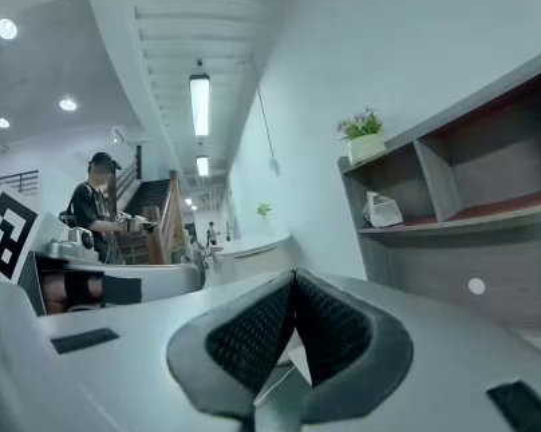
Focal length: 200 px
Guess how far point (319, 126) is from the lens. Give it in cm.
96

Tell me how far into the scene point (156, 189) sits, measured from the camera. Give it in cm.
360

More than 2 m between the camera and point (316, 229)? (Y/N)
N

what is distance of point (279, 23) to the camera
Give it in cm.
107

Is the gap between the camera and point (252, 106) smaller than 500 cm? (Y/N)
Y

